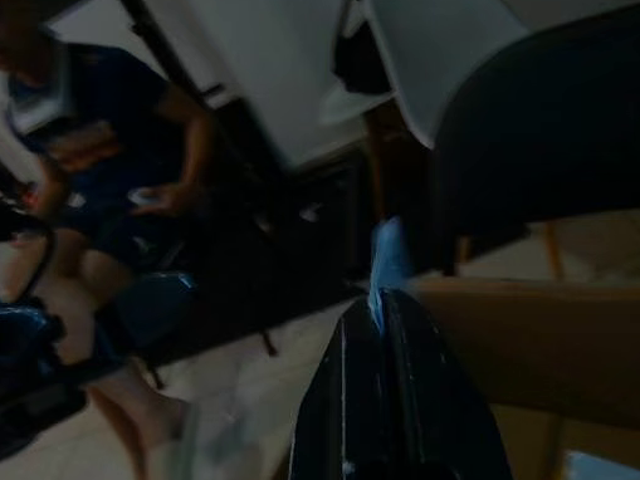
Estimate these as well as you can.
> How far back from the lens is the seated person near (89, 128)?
120 cm
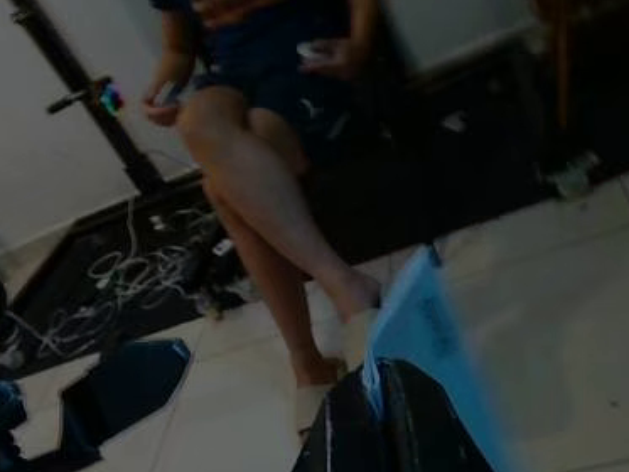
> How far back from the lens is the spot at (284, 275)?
127 cm
